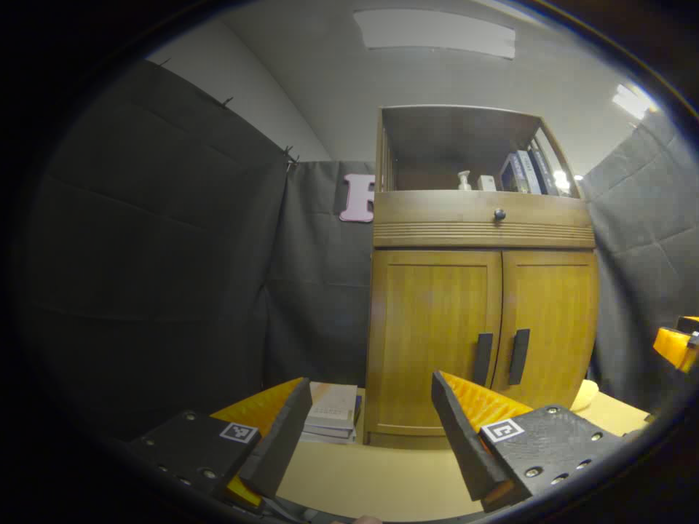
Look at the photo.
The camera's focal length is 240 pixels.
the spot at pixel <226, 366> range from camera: 81 centimeters
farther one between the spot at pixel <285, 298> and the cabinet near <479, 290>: The spot at pixel <285, 298>
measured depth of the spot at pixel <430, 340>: 47 centimeters
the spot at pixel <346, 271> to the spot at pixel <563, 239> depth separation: 64 centimeters
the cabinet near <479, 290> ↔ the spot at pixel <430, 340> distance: 17 centimeters
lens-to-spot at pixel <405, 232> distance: 52 centimeters
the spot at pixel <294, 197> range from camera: 114 centimeters
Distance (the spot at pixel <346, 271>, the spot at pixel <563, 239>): 85 centimeters
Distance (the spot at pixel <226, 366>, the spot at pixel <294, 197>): 97 centimeters
